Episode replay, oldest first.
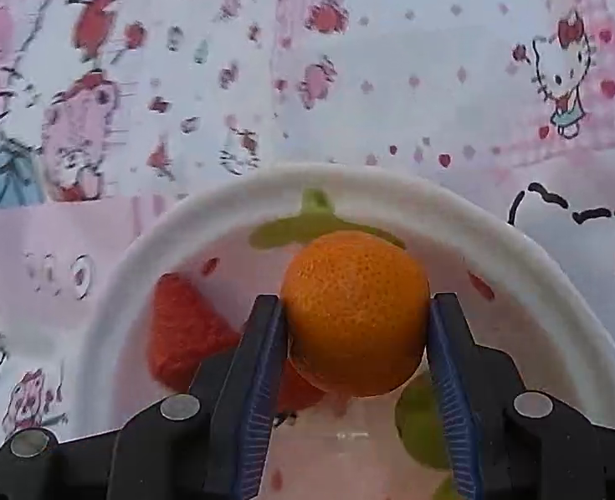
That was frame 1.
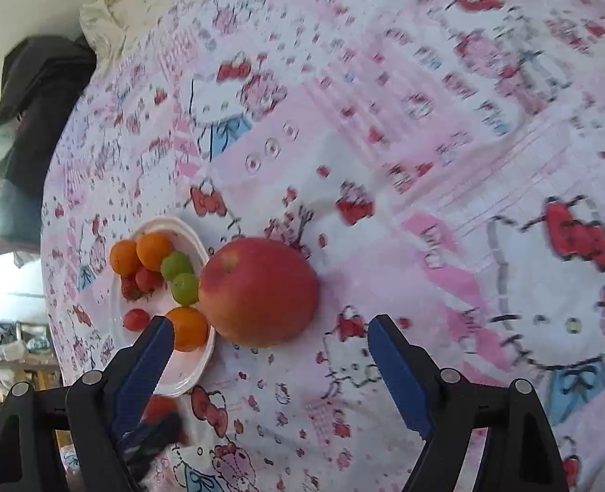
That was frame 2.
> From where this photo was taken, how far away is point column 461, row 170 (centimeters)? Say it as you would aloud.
Fifteen centimetres.
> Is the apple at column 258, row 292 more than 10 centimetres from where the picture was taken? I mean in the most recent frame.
Yes.
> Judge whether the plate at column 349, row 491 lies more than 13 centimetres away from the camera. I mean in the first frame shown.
Yes.
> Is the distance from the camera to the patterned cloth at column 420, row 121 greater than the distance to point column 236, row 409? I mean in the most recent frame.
No.
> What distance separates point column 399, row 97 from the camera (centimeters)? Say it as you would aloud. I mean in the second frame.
Eighteen centimetres.
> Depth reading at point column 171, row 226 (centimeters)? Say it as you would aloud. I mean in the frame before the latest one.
Seventeen centimetres.
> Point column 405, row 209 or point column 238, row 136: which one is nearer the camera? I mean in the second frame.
Point column 405, row 209.
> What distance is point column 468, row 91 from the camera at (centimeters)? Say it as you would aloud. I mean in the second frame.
Fifteen centimetres.
